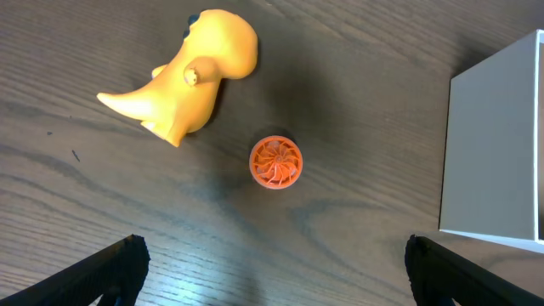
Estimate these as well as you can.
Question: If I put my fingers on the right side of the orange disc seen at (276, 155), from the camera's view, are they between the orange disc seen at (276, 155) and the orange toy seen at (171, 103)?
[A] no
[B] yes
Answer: A

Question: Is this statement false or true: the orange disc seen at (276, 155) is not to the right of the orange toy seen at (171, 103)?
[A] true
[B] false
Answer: B

